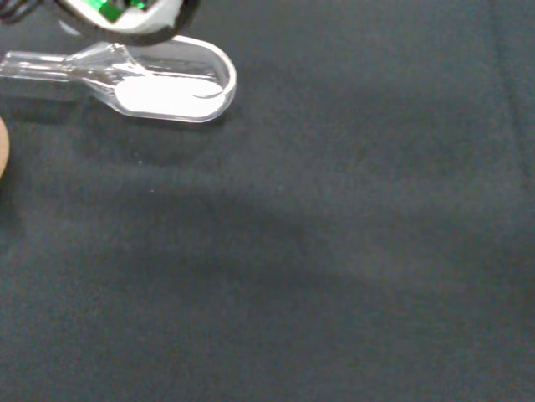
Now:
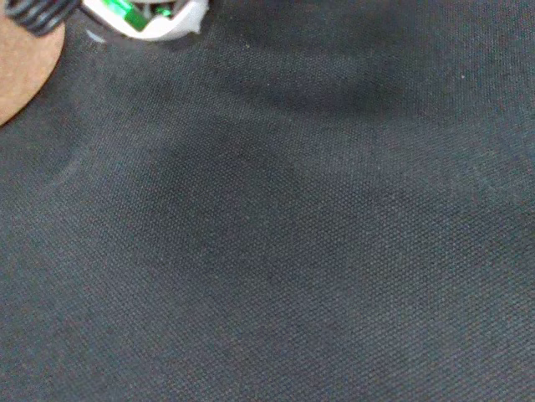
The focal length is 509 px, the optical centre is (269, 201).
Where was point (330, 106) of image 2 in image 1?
[193, 207]
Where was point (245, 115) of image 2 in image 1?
[134, 213]
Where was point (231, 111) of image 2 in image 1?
[125, 210]
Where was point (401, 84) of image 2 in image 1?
[241, 191]
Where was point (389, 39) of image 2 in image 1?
[237, 158]
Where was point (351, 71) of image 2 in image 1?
[209, 181]
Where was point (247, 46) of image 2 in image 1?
[141, 162]
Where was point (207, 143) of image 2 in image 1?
[107, 233]
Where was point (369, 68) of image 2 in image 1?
[222, 179]
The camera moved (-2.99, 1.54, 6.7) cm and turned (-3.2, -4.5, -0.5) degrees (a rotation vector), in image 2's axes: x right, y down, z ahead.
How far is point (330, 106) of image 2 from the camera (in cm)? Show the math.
Same point in image 1: (193, 207)
Lens distortion: small
With the camera's turn undone = (193, 207) rotated by (3.2, 4.5, 0.5) degrees = (234, 178)
Shift in x = 234 − 330 = -96 px
Pixels from centre = 234 − 269 = -35 px
Depth = (focal length × move right − pixels from centre × move ahead) / shift = (509 × (-2.99) − (-35) × 6.7) / (-96) = (-1521.91 − (-234.5)) / (-96) = -1287.41 / (-96) = 13.4 cm
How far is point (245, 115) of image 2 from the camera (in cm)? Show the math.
Same point in image 1: (134, 213)
Lens distortion: small
With the camera's turn undone = (134, 213) rotated by (3.2, 4.5, 0.5) degrees = (176, 184)
Shift in x = 176 − 245 = -69 px
Pixels from centre = 176 − 269 = -93 px
Depth = (focal length × move right − pixels from centre × move ahead) / shift = (509 × (-2.99) − (-93) × 6.7) / (-69) = (-1521.91 − (-623.1)) / (-69) = -898.81 / (-69) = 13.0 cm
